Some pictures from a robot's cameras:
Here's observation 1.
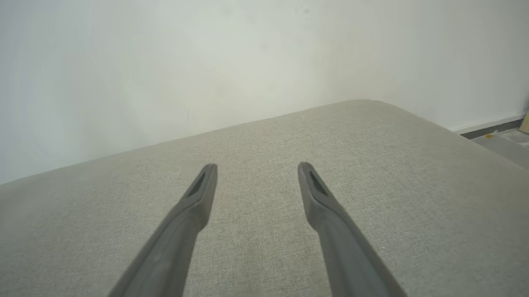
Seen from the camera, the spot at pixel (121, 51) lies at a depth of 48.9 cm.
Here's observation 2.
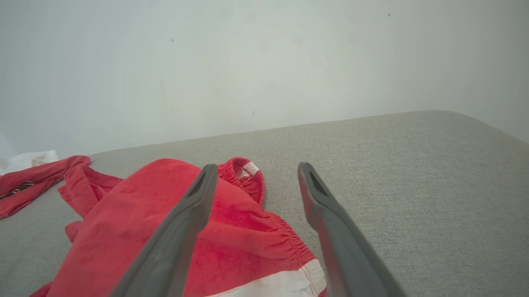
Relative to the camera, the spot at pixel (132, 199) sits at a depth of 19.7 cm.
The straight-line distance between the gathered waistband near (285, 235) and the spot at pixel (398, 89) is 58.2 cm.
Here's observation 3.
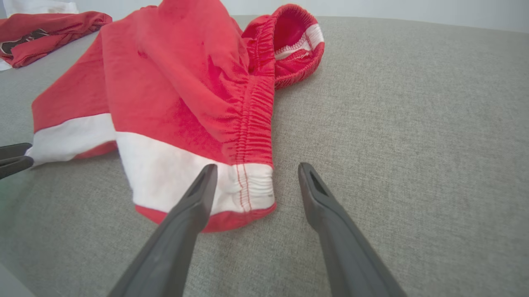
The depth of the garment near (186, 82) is 12.1 cm.
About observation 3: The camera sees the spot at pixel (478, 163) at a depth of 12.0 cm.
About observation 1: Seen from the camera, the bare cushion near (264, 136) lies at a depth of 36.4 cm.
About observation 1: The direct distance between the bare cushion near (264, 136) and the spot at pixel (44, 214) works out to 35.9 cm.
